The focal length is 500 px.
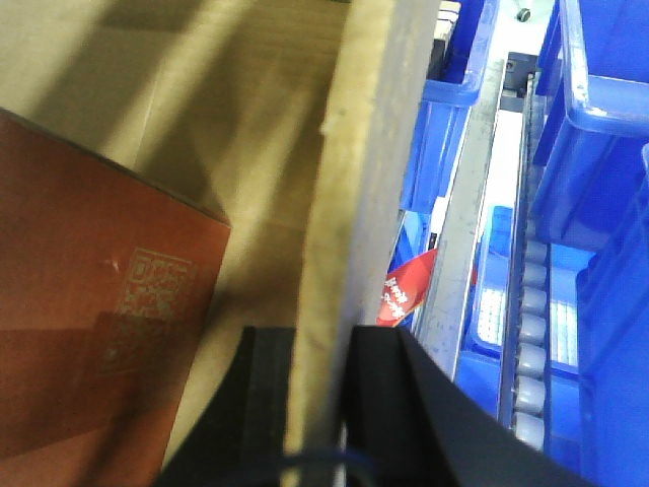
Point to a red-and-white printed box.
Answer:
(91, 305)

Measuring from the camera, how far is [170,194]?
20.1 centimetres

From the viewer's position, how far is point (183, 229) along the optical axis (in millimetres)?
215

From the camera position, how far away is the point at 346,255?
0.242 ft

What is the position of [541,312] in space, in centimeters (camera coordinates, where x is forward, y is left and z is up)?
(49.0, -21.0, -8.4)

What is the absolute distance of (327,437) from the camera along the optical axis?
3.18 inches

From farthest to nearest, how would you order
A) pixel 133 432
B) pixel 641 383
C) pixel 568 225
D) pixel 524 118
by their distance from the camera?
pixel 524 118
pixel 568 225
pixel 641 383
pixel 133 432

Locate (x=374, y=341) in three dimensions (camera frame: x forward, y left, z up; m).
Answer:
(0.101, -0.010, -0.023)

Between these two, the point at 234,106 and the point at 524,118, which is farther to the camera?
the point at 524,118

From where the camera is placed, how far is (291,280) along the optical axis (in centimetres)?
26.2

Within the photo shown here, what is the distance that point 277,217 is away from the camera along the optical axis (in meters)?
0.266

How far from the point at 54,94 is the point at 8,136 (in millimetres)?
184

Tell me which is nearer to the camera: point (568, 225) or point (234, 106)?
point (234, 106)

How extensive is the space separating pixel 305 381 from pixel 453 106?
46.4 cm

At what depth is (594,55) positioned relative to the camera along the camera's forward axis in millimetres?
699

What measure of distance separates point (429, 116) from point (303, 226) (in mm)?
279

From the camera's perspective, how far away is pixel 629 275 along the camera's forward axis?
0.380m

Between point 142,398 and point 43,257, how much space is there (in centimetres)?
9.3
